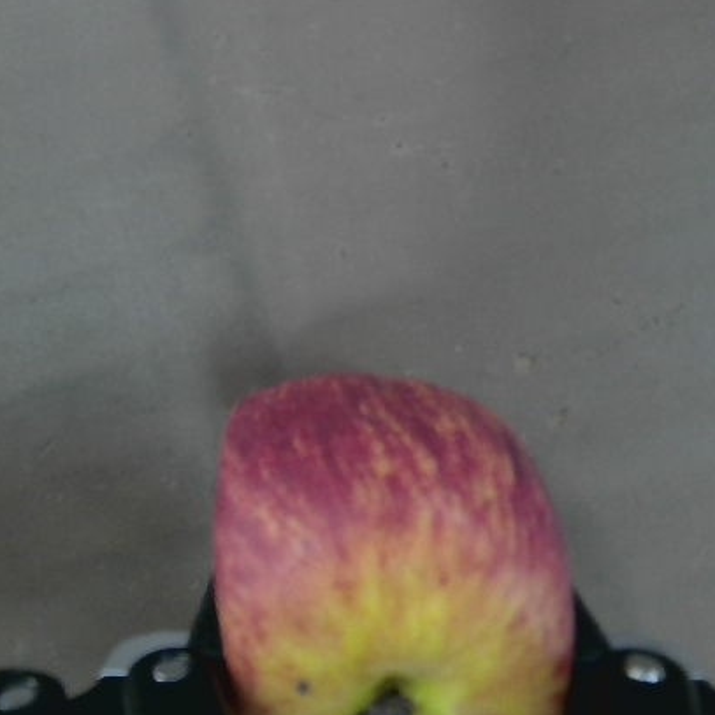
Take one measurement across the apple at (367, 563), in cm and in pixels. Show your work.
Actual size ~ 5.0 cm
Edges: (215, 563), (566, 563)
Size in pixels = 566 - 215 = 351 px
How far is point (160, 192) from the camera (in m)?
0.15
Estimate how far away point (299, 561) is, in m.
0.10
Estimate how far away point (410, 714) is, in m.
0.10
